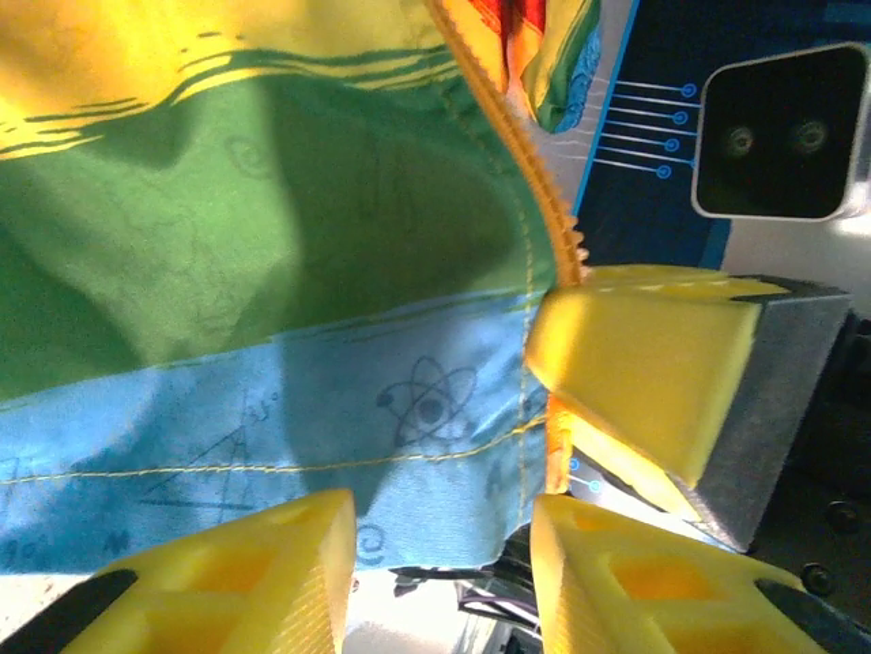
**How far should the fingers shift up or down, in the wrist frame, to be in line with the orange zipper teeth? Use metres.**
0.045 up

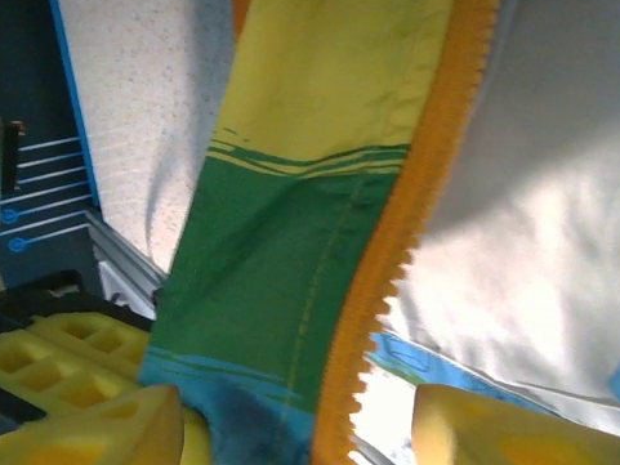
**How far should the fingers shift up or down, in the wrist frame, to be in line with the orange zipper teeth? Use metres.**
0.038 up

